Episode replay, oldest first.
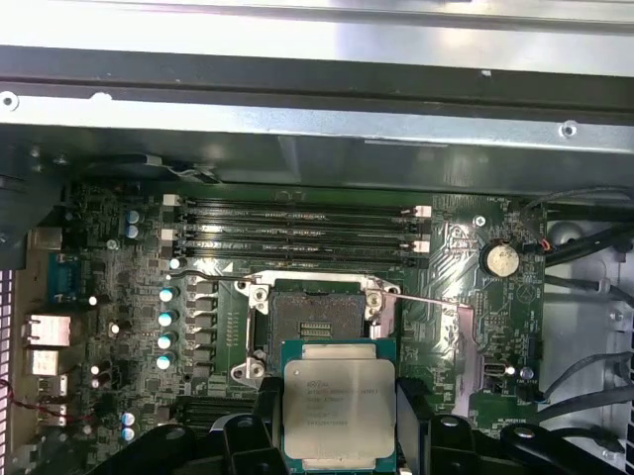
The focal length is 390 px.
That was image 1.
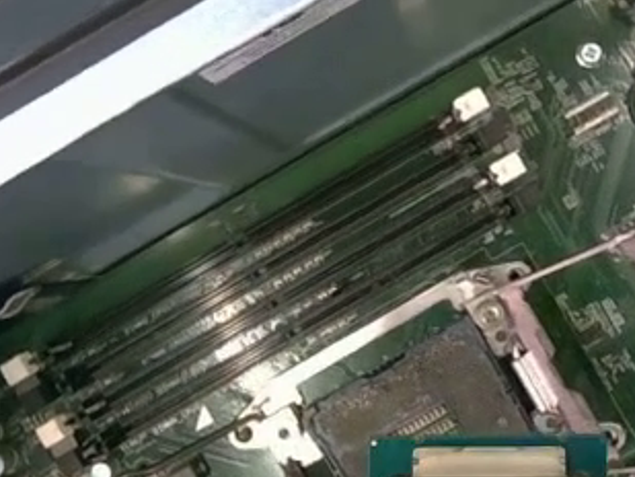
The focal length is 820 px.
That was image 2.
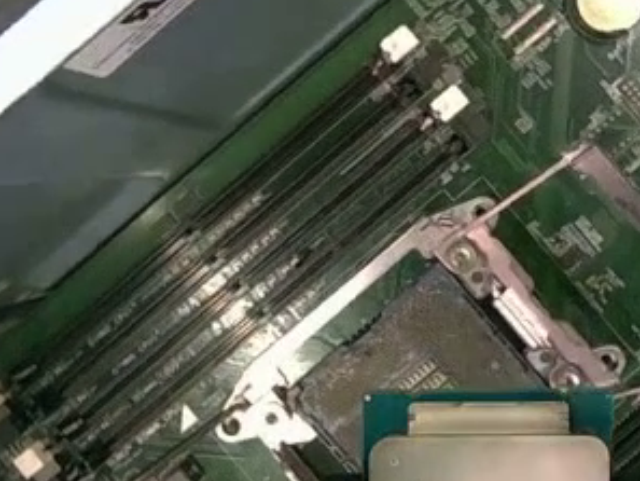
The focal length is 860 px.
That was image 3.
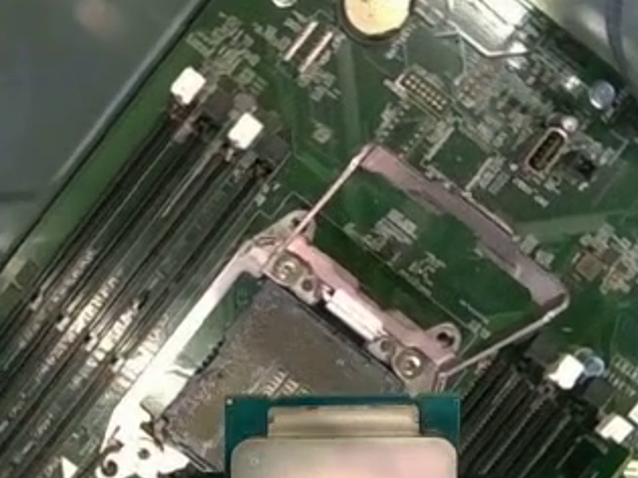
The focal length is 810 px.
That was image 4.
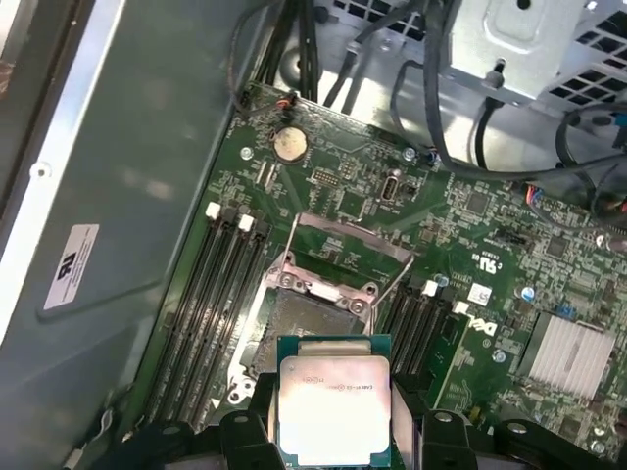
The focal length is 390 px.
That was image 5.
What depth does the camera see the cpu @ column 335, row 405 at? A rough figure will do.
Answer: 0.15 metres
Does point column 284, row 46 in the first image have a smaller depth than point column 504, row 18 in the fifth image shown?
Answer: yes
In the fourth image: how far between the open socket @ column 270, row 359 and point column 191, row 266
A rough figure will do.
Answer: 0.04 metres
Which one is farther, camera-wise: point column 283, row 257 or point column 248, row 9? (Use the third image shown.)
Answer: point column 283, row 257
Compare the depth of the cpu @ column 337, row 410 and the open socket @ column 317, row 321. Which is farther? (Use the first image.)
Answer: the open socket
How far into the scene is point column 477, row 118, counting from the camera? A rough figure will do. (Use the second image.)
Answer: 0.23 metres
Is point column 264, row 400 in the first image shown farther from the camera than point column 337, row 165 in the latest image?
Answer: no
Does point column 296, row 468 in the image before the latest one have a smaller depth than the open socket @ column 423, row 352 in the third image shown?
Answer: yes
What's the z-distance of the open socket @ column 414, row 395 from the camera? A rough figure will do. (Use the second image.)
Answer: 0.24 metres
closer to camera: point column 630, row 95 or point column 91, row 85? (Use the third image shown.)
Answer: point column 91, row 85
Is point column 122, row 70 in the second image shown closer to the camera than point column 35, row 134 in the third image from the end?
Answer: yes
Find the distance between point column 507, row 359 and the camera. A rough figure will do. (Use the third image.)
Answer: 0.24 metres
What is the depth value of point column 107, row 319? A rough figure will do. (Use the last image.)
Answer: 0.18 metres
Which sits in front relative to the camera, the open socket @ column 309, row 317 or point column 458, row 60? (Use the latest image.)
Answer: point column 458, row 60
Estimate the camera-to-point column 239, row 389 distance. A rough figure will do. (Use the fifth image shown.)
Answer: 0.24 metres
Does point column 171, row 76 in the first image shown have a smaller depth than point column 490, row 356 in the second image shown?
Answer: yes
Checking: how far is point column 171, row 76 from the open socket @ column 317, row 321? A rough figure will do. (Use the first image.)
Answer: 0.18 metres
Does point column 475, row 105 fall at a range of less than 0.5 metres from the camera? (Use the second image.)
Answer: yes
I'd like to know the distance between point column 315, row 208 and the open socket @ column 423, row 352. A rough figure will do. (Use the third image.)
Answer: 0.05 metres
